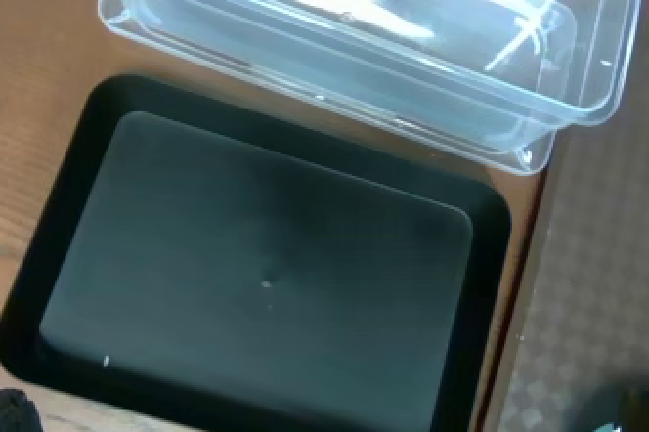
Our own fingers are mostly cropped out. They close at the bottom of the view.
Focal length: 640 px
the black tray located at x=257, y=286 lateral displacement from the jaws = 4.3 cm to the left.
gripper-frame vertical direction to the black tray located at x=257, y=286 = Down.
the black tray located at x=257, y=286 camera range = 39.9 cm.
